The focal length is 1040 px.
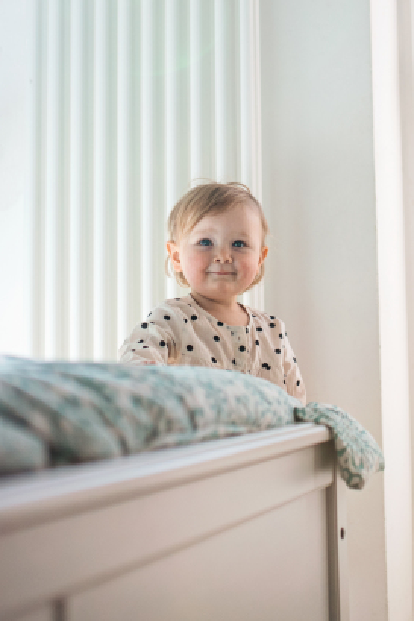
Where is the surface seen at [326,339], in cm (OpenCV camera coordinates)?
(21, 5, 186)

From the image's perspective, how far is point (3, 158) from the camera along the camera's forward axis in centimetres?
209

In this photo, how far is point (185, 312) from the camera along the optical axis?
68.4 inches

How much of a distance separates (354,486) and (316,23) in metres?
0.93

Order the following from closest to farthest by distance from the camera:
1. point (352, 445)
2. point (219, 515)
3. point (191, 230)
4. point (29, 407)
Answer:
1. point (29, 407)
2. point (219, 515)
3. point (352, 445)
4. point (191, 230)

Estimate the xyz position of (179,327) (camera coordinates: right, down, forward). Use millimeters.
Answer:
(-44, 25, 1713)

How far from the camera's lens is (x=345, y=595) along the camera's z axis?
1348mm

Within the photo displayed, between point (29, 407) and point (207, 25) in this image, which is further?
point (207, 25)

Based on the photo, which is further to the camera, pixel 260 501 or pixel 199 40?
pixel 199 40

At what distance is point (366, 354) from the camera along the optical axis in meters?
1.83

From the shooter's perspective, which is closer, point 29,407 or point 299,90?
point 29,407

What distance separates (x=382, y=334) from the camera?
185 centimetres

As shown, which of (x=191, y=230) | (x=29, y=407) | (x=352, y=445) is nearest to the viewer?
(x=29, y=407)

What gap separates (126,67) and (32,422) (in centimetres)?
140

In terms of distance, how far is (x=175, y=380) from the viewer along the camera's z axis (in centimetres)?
89

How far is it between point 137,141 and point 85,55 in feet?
0.69

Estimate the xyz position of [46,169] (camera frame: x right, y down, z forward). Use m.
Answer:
(-0.31, -0.28, 2.02)

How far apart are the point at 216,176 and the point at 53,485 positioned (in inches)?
52.0

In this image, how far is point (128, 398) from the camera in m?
0.78

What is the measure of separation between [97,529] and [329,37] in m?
1.36

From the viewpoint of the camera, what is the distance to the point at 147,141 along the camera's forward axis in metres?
1.95

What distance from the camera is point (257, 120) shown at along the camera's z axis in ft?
6.18

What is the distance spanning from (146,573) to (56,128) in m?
1.36
